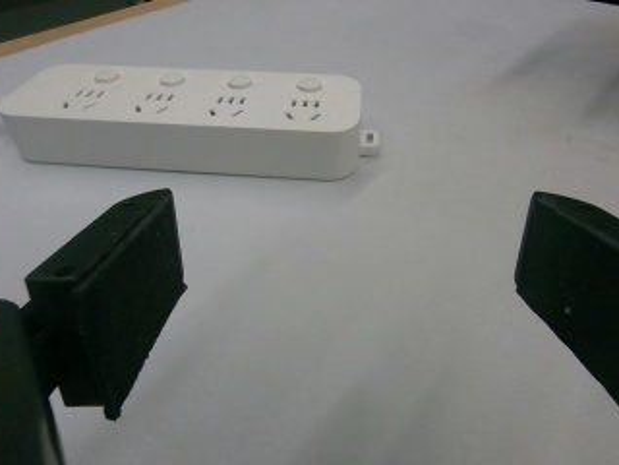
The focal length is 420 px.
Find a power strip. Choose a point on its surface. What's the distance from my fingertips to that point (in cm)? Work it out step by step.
Where the fingertips would meet: at (356, 240), depth ≈ 11.2 cm
Power strip: at (248, 123), depth ≈ 22.2 cm
Ahead = object depth - fingertip depth = 22.2 - 11.2 = 11.0 cm
Right of the fingertips ≈ -4.7 cm
Down from the fingertips ≈ -6.0 cm
Total distance = sqrt(ahead^2 + right^2 + down^2) = sqrt(11.0^2 + (-4.7)^2 + (-6.0)^2) = 13.4 cm
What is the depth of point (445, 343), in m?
0.163
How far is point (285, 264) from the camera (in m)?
0.192
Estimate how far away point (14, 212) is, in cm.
21.6
